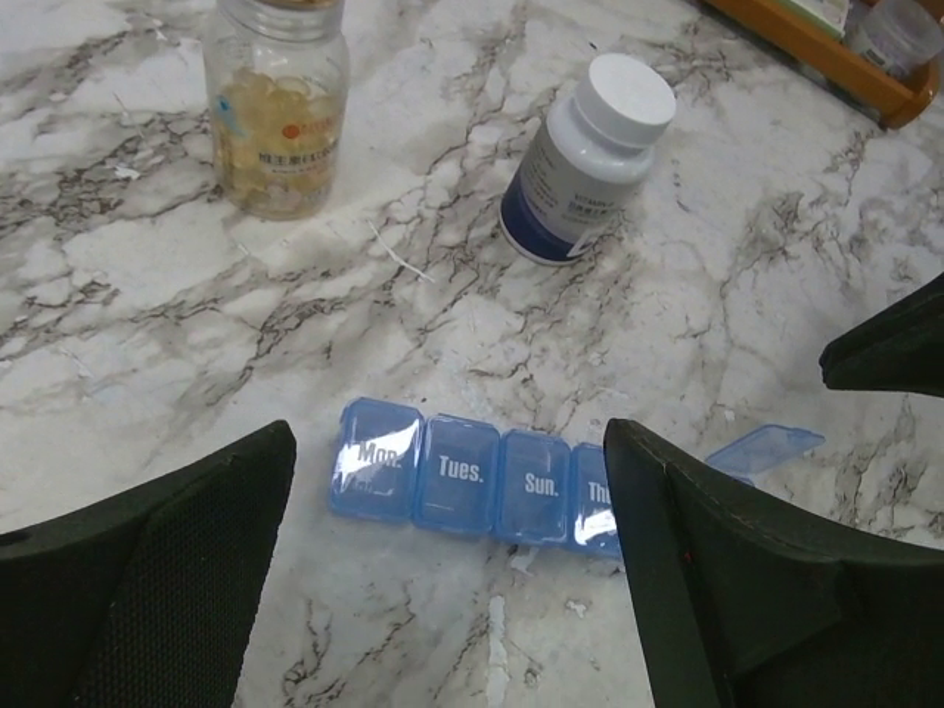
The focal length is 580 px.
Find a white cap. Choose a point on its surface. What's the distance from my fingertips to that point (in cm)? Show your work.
Where the fingertips would meet: pixel (449, 433), depth ≈ 14.9 cm
White cap: pixel (624, 99), depth ≈ 21.6 cm
Ahead = object depth - fingertip depth = 21.6 - 14.9 = 6.7 cm
Right of the fingertips ≈ 6.3 cm
Down from the fingertips ≈ -11.7 cm
Straight-line distance = sqrt(ahead^2 + right^2 + down^2) = sqrt(6.7^2 + 6.3^2 + (-11.7)^2) = 14.9 cm
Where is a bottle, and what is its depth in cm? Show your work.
Location: (587, 155)
Opposite edges: (528, 257), (644, 65)
Apparent size = sqrt((644 - 528)^2 + (257 - 65)^2) = 224 px
True size ≈ 9.3 cm
Distance from the camera = focal length * true size / apparent size = 580 * 9.3 / 224 = 24.1 cm
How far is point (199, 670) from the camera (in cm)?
9.7
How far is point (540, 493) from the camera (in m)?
0.205
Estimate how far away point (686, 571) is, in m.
0.095
